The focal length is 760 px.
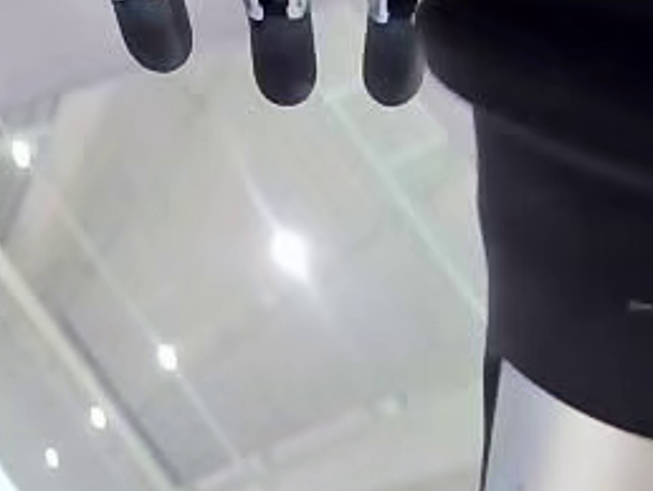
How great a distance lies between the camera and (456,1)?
0.065 metres

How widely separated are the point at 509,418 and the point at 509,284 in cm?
1.6

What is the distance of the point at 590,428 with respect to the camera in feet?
0.226

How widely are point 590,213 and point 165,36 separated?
0.141m

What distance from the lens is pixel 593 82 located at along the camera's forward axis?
0.183 feet

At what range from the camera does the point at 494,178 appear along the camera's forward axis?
69mm

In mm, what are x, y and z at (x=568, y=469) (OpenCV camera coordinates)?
(23, 21, 73)

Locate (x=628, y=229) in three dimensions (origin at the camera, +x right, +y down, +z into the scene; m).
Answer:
(0.025, -0.001, 0.060)

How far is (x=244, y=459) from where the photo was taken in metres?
0.579

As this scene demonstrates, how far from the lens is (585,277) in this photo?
64mm

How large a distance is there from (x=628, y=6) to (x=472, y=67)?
1.4cm

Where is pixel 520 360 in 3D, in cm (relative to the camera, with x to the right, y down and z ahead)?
(1.9, 1.1, 7.3)

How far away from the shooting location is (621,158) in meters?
0.057

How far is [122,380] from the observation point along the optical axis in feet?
1.862

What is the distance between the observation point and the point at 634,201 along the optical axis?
0.193 ft
